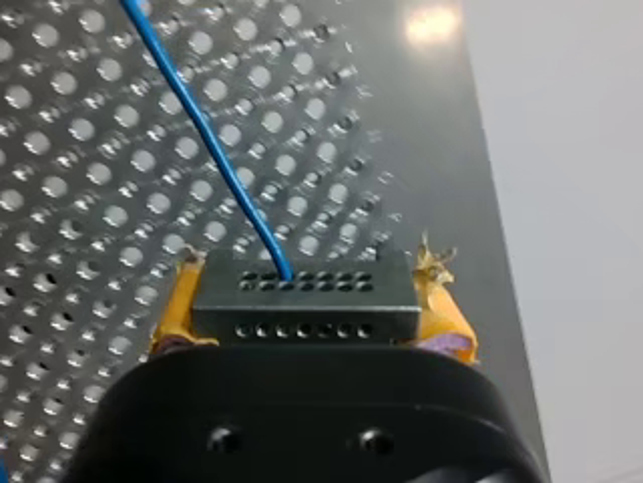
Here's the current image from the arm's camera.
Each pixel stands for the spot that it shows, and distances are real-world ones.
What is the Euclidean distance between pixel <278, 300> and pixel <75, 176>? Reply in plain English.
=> Around 17.9cm, point to point.
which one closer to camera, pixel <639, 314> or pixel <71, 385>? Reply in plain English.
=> Pixel <71, 385> is closer to the camera.
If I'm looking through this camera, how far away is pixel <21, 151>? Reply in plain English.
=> Somewhere near 25.5cm.
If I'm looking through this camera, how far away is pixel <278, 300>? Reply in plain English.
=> Roughly 11.6cm from the viewpoint.
